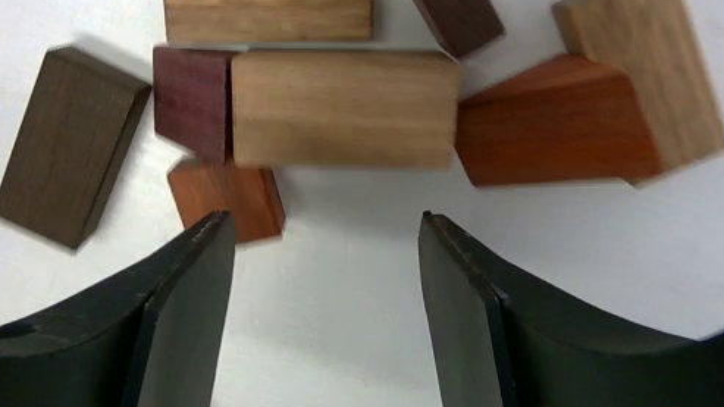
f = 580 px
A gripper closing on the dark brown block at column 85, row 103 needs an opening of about 31 millimeters.
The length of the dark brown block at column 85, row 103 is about 59 millimeters.
